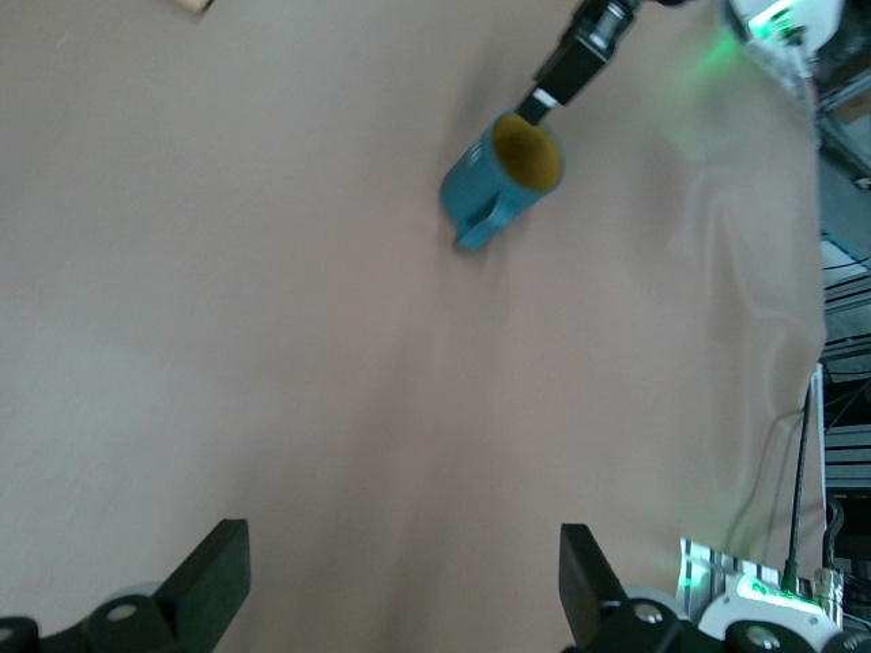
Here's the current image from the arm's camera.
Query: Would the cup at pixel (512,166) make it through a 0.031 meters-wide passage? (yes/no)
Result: no
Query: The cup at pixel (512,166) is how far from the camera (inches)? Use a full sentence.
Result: Along the camera's viewing axis, the cup at pixel (512,166) is 17.6 inches out.
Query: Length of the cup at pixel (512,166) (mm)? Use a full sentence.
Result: The overall length of the cup at pixel (512,166) works out to 115 millimeters.
